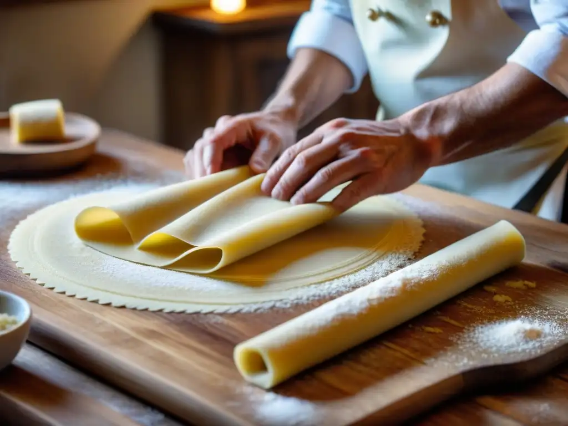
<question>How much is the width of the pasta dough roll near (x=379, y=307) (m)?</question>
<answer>roughly 0.041m</answer>
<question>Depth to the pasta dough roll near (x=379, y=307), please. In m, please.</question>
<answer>roughly 0.997m</answer>
